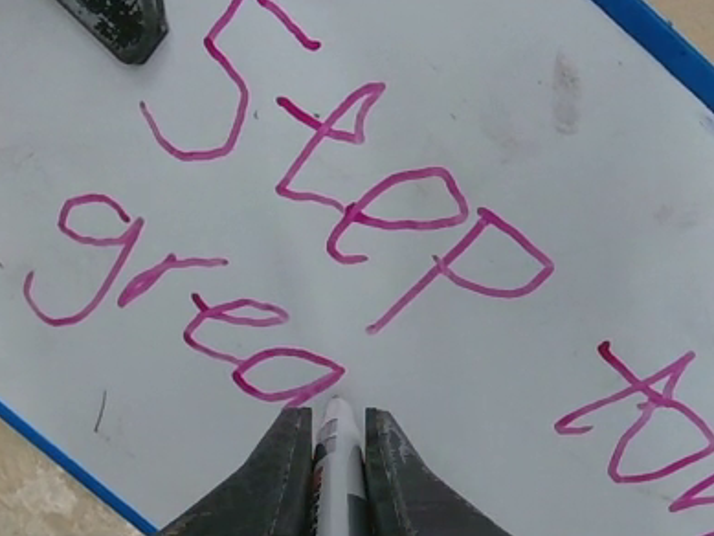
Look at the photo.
Input: What's the depth to the point at (520, 109)?
(A) 323 mm (B) 159 mm (C) 658 mm
Output: B
Input: What distance separates the point at (577, 145) from the camera?
(A) 158 mm (B) 685 mm (C) 76 mm (D) 329 mm
Output: A
Input: Where along the depth axis is the point at (142, 32), counting from the camera?
(A) 168 mm (B) 973 mm (C) 542 mm (D) 301 mm
Output: A
Input: Between the point at (443, 496) and the point at (459, 256), which is nearer the lens?
(A) the point at (459, 256) (B) the point at (443, 496)
Output: B
